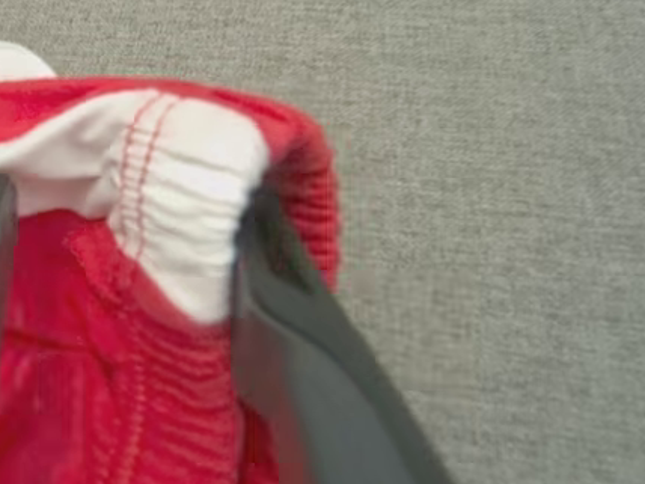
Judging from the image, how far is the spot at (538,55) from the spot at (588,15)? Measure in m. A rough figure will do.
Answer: 0.02 m.
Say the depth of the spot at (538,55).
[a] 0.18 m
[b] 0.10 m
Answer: [a]
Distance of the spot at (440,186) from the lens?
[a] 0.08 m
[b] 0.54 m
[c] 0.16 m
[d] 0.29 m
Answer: [c]
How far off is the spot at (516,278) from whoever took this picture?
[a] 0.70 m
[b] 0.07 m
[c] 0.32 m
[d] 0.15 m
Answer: [d]
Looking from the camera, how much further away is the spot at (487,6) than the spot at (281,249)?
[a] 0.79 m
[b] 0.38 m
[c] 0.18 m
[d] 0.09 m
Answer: [d]
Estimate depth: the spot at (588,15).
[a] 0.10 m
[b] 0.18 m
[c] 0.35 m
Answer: [b]
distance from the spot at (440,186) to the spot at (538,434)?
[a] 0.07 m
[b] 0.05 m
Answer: [b]
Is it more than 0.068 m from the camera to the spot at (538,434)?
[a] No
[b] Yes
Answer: [b]
